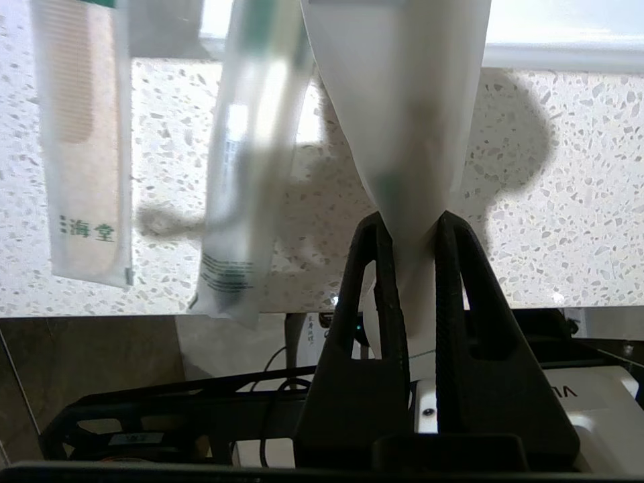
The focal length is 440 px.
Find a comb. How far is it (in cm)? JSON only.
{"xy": [85, 147], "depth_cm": 19.3}
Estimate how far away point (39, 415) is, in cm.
66.4
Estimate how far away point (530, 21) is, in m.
0.19
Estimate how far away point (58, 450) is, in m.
0.36
